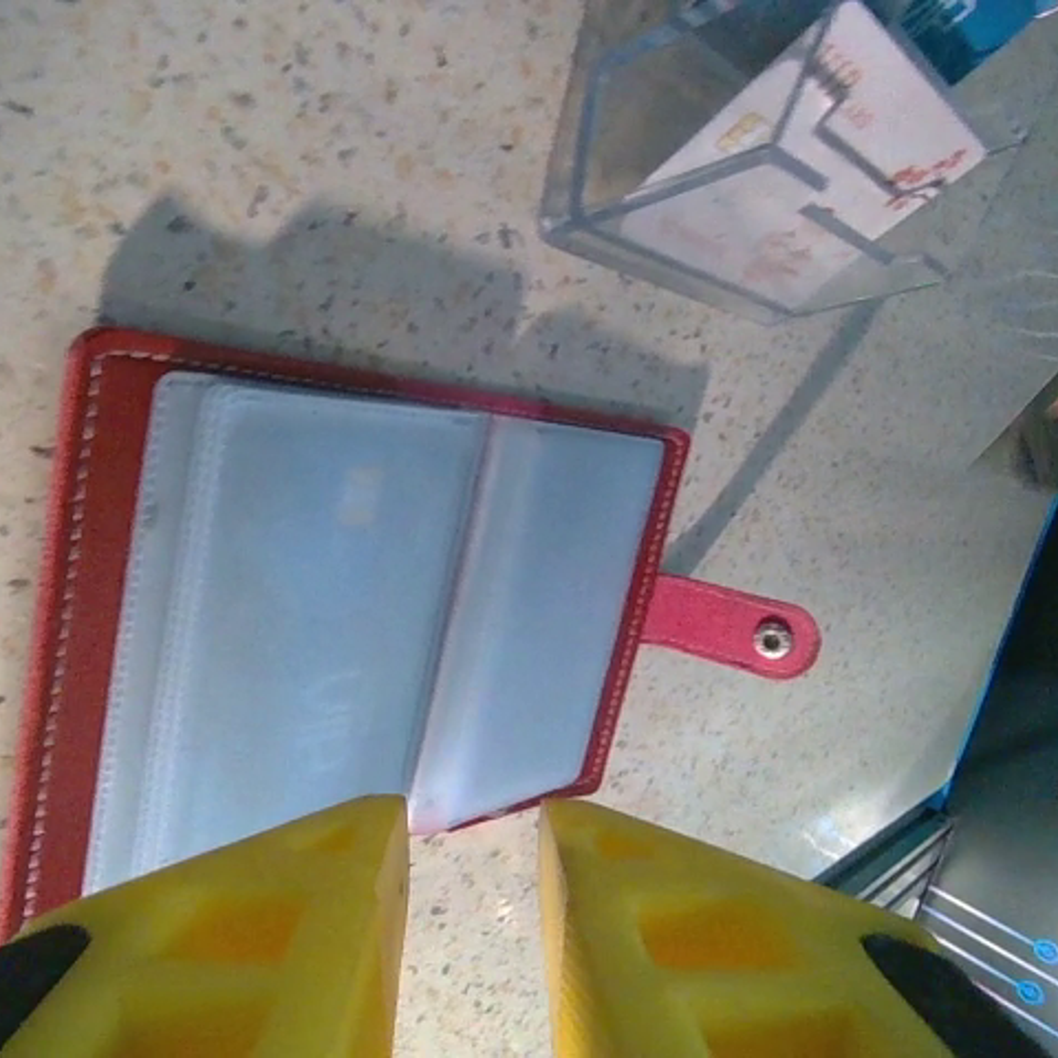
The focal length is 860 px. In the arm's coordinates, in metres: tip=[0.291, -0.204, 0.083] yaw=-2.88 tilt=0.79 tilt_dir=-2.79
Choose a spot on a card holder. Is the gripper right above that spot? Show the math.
Card holder: at (65, 662)
Going straight down, the gripper lands at: (193, 635)
Error right in the picture ≈ -0.018 m
Error up in the picture ≈ 0.002 m
Picture right, in the arm's axes = (cos(yaw), sin(yaw)) = (cos(-2.88), sin(-2.88)) = (-0.966, -0.259)
Picture up, in the arm's axes = (-sin(yaw), cos(yaw)) = (0.259, -0.966)
Move = error right × picture right + error up × picture up = -0.018 × (-0.966, -0.259) + 0.002 × (0.259, -0.966) = (0.018, 0.003) m
Goal = tip + move = (0.291, -0.204) + (0.018, 0.003) = (0.309, -0.201) m
Length of the move = √(0.018² + 0.003²) = 0.018 m
Lined up (within 0.02 m)? 0.018 < 0.02, so yes
